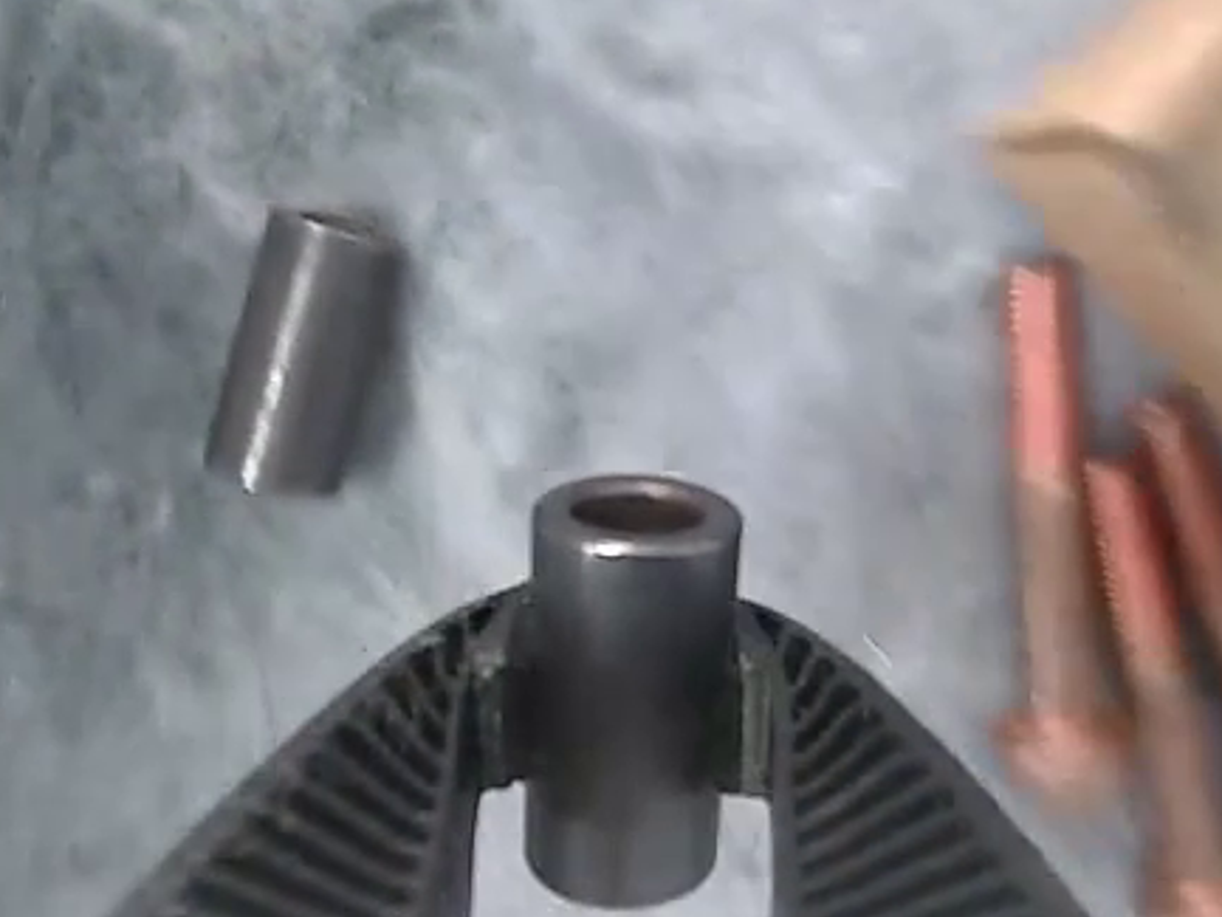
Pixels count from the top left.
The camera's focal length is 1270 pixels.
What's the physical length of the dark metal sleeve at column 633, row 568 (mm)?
39
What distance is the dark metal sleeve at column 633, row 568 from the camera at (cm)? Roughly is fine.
11
